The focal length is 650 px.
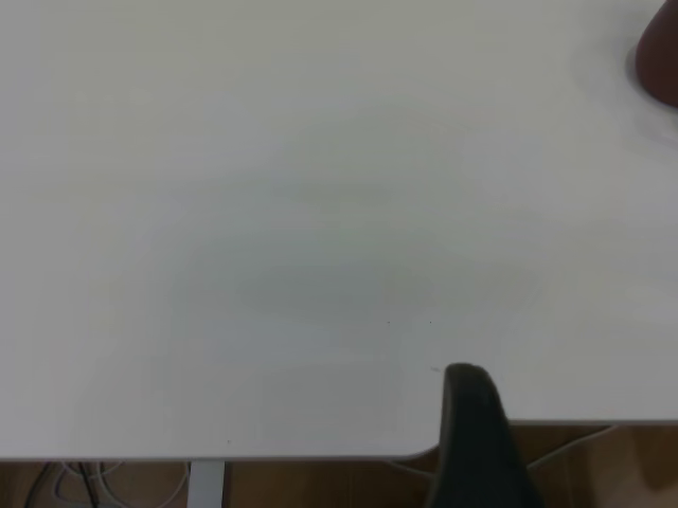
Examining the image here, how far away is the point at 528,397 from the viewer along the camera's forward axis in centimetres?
47.4

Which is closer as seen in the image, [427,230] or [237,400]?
[237,400]

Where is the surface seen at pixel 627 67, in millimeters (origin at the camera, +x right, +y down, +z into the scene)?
(264, -183, 615)

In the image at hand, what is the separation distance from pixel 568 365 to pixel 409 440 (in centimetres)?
13.3

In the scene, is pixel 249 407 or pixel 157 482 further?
pixel 157 482

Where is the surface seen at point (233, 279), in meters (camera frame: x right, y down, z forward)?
(-0.089, 0.014, 0.510)

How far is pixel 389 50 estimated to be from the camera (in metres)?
0.62

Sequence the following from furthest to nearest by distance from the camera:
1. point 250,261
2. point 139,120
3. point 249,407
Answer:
point 139,120 > point 250,261 > point 249,407

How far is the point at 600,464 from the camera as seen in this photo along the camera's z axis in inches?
52.02

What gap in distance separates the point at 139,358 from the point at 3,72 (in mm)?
312

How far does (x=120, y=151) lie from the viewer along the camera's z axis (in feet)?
1.84

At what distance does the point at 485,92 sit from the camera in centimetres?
59.8

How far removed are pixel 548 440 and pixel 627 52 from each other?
36.45 inches

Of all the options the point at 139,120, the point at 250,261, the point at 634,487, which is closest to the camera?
the point at 250,261

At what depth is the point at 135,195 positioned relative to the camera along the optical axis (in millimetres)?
541

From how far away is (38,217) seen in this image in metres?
0.53

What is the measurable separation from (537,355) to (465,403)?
40.4 cm

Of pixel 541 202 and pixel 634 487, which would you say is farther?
pixel 634 487

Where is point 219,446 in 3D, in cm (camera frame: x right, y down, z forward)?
(-8.8, 12.9, 45.4)

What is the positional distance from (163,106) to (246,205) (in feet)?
0.42

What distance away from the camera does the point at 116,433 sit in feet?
1.50

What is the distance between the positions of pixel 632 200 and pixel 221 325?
1.163 ft

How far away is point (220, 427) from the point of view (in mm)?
460
